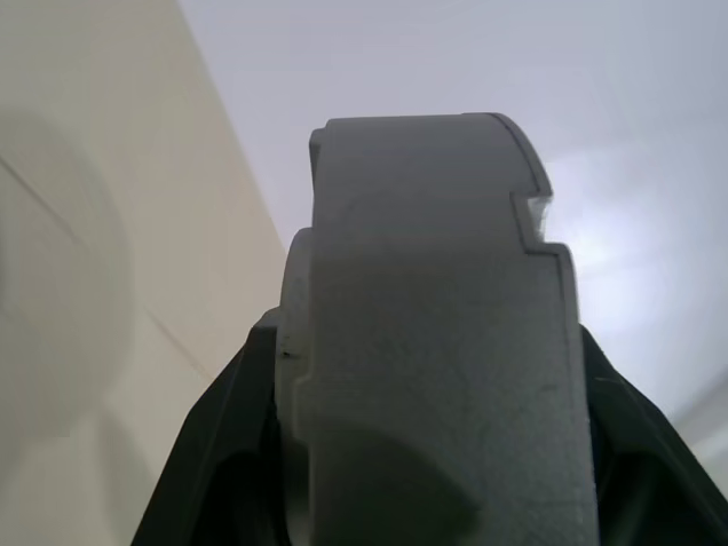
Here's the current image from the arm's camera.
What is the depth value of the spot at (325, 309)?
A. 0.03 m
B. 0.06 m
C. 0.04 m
B
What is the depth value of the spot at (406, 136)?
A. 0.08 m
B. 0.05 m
A
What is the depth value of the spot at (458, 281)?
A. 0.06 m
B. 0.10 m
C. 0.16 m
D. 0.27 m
A
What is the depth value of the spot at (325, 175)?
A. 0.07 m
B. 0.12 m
A
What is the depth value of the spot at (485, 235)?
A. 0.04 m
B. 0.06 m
B
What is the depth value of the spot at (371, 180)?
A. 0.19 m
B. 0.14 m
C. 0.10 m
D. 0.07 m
D
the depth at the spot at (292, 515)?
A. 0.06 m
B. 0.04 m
A
